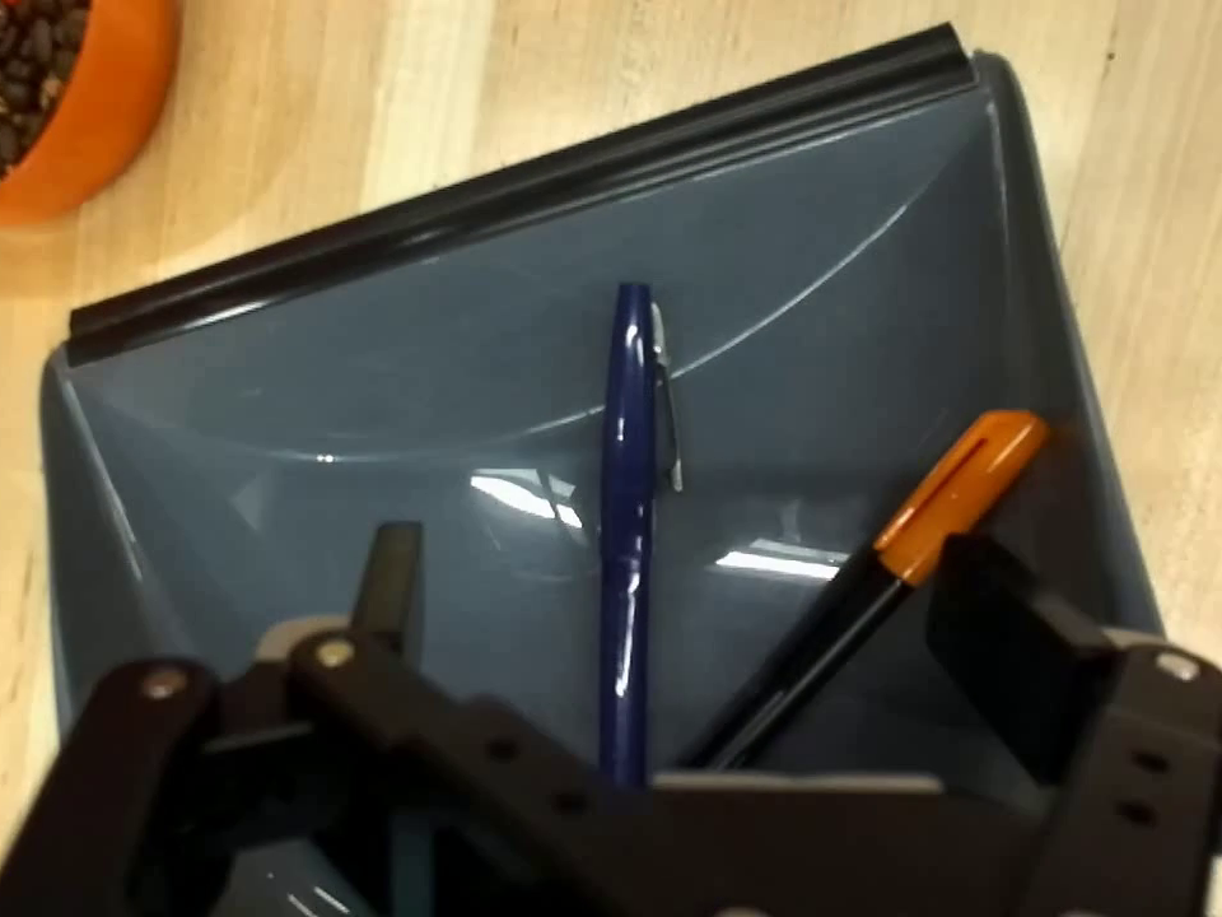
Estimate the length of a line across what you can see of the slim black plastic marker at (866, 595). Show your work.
Real span ≈ 1.3 cm
Edge pixels: (841, 572), (888, 616)
Span in the image = √((888 − 841)² + (616 − 572)²) = 64 px
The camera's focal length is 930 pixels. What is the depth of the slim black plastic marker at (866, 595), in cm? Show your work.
Depth = focal length × real span / span in the image = 930 × 1.3 / 64 = 18.9 cm
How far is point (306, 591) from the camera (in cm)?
24.2
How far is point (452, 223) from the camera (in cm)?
22.7
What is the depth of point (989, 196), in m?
0.20
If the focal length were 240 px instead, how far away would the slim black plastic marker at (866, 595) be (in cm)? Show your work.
Depth = focal length × real span / span in the image = 240 × 1.3 / 64 = 4.9 cm
